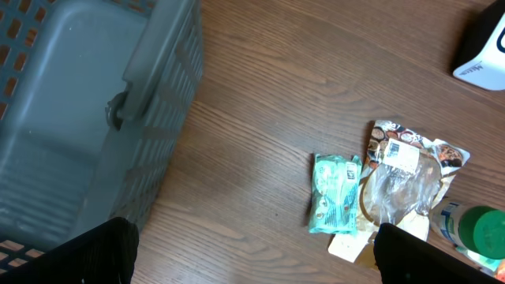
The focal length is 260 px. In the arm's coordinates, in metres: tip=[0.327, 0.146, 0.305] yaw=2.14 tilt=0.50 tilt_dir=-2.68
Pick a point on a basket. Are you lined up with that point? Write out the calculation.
Basket: at (79, 118)
Where the gripper would land: (241, 171)
Gap right in the image ≈ -0.240 m
Gap up in the image ≈ 0.079 m
Image right, in the arm's axes = (cos(yaw), sin(yaw)) = (cos(2.14), sin(2.14)) = (-0.539, 0.842)
Image up, in the arm's axes = (-sin(yaw), cos(yaw)) = (-0.842, -0.539)
Move = gap right × image right + gap up × image up = -0.240 × (-0.539, 0.842) + 0.079 × (-0.842, -0.539) = (0.063, -0.245) m
Goal = tip + move = (0.327, 0.146) + (0.063, -0.245) = (0.390, -0.099) m
Length of the move = √(0.063² + (-0.245)²) = 0.253 m
Lined up (within 0.02 m)? 0.253 ≥ 0.02, so no
